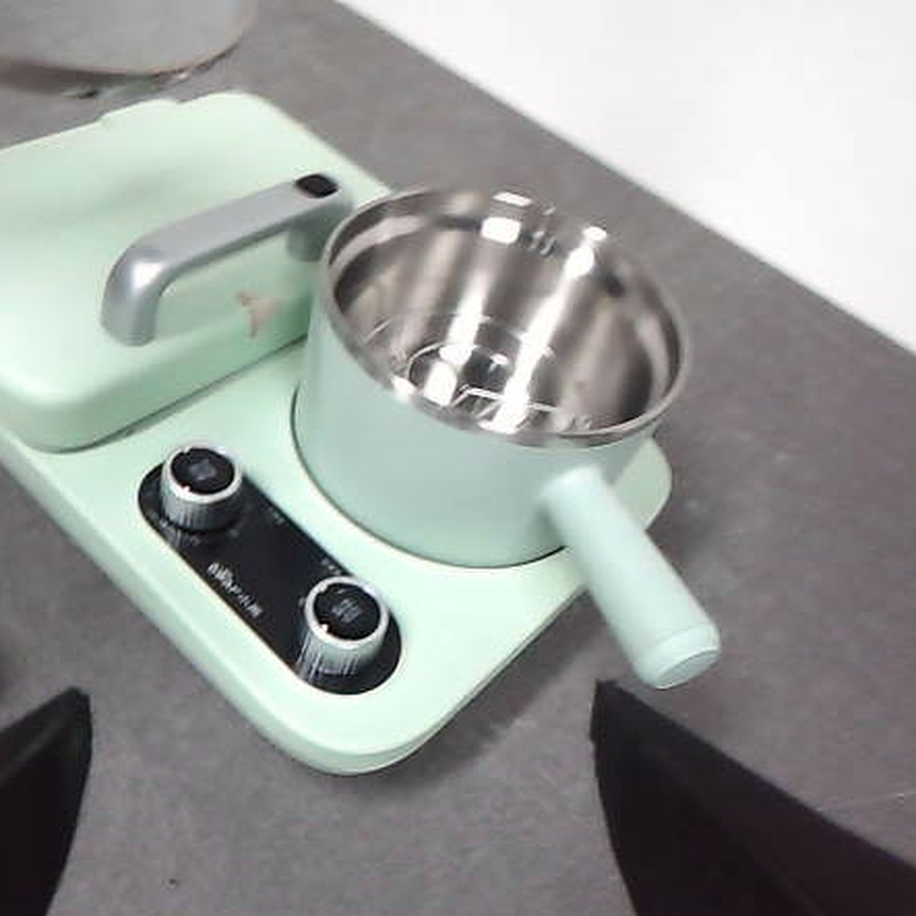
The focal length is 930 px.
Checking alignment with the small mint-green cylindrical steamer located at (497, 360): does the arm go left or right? right
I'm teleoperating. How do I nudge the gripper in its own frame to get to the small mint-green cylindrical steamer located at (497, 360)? 7.4 centimetres right, 3.0 centimetres down and 33.3 centimetres forward
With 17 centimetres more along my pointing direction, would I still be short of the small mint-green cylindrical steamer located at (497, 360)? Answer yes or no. yes
